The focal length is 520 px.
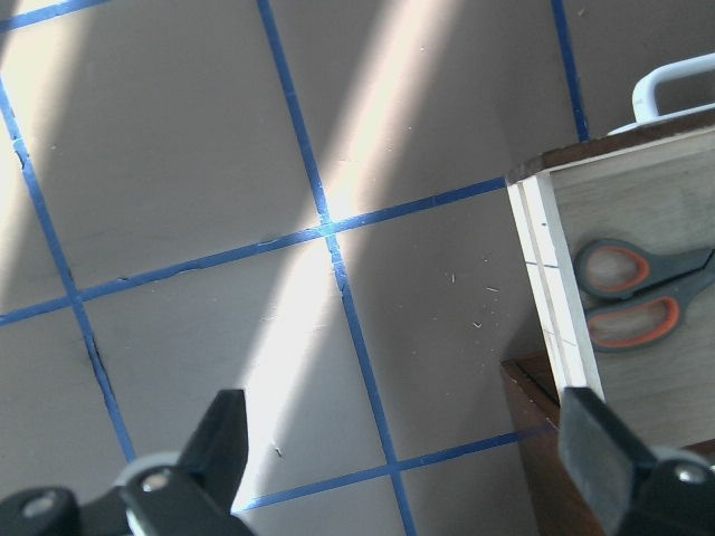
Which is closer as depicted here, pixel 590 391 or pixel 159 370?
pixel 590 391

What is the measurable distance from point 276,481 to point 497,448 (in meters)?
0.21

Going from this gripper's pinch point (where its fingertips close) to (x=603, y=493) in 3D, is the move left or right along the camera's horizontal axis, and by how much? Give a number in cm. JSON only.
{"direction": "right", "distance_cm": 4.1}

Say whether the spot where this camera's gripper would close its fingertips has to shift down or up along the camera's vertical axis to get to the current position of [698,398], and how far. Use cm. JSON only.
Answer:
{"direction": "down", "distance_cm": 5.1}

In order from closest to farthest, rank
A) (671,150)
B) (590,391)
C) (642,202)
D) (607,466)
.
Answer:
1. (607,466)
2. (590,391)
3. (671,150)
4. (642,202)

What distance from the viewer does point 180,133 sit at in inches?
17.61

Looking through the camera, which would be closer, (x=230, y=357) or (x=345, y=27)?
(x=345, y=27)

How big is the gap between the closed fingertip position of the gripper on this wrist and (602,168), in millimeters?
220

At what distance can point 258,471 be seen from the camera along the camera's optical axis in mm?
499

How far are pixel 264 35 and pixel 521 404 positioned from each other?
1.224 ft

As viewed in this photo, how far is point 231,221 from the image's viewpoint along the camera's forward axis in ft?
1.51

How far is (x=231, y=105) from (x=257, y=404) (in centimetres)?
27.0

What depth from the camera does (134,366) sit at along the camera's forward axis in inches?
18.91

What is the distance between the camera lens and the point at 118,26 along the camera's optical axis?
0.43 m

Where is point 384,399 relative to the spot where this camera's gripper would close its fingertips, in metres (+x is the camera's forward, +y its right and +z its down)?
(0.330, 0.005, 0.086)

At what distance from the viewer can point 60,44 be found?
434 mm

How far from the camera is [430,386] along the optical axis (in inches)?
19.20

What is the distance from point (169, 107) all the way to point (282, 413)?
29.1cm

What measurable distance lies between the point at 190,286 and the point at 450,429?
275mm

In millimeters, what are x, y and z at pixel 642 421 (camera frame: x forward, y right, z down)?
(357, 189, 106)

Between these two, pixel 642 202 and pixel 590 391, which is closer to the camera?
pixel 590 391

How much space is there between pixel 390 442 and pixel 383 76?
333mm

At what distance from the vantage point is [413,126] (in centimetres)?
44.9

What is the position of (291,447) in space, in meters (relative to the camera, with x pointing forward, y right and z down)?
(0.495, -0.072, 0.172)

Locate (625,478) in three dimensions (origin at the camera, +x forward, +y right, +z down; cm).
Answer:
(10.7, 5.3, 4.4)

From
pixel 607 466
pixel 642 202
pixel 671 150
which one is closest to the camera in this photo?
pixel 607 466

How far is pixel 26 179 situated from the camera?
0.45 metres
